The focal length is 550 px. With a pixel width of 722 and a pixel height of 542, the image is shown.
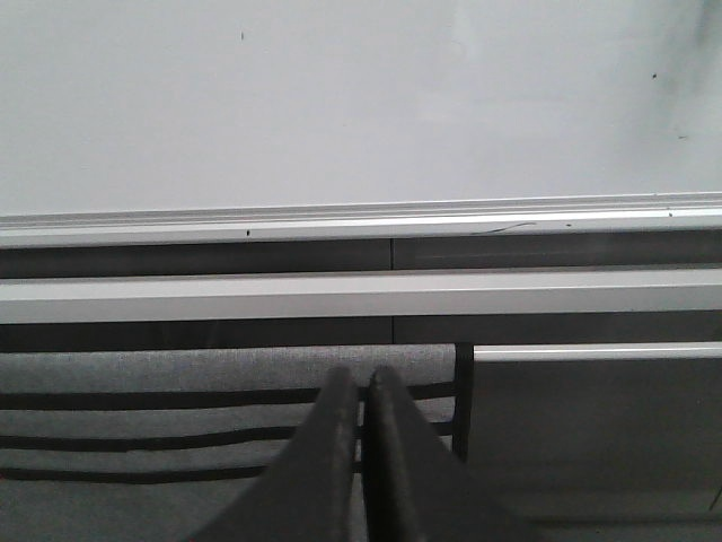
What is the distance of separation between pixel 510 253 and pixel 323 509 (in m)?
0.257

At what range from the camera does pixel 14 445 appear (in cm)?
38.8

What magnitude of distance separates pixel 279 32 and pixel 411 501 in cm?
21.1

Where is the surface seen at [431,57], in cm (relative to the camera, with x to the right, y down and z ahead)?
(3.0, -8.2, 24.1)

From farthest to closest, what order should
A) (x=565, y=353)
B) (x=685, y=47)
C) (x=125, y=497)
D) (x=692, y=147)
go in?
1. (x=125, y=497)
2. (x=565, y=353)
3. (x=692, y=147)
4. (x=685, y=47)

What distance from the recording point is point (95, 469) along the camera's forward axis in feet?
1.315

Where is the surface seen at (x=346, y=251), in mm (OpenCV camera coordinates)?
(-8, 2, 305)

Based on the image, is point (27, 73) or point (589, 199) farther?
point (589, 199)

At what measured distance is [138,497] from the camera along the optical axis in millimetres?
426

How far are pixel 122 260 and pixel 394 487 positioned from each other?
27.8 centimetres

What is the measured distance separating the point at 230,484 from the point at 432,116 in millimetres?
311

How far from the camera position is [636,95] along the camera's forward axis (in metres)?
0.248

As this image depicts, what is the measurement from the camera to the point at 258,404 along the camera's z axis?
36.4cm

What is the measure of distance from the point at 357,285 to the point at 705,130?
18.6 centimetres

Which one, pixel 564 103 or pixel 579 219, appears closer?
pixel 564 103

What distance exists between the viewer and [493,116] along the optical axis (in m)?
0.255

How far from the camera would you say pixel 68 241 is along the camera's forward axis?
0.294 meters

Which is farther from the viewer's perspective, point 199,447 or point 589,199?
point 199,447

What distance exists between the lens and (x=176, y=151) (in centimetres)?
26.9

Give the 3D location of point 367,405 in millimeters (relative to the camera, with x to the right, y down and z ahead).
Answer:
(1, 28, 97)

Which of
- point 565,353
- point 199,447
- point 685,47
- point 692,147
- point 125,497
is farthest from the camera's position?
point 125,497

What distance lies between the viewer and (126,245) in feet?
0.982

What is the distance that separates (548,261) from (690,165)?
0.272ft
